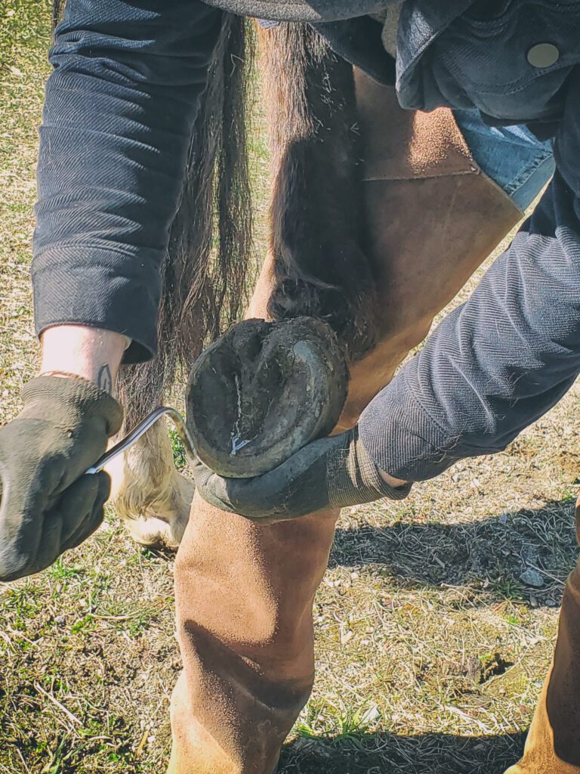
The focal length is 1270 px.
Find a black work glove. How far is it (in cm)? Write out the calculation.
Position in the image: (301, 483)
Opposite edges: (202, 496), (410, 484)
Size in pixels = sqrt((410 - 202)^2 + (496 - 484)^2) = 208 px
Physical size: about 18.0 cm
Depth = focal length * physical size / size in pixels = 1270 * 18.0 / 208 = 109.9 cm
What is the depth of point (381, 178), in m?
1.194
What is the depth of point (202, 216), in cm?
136.7
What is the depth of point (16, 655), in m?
1.410
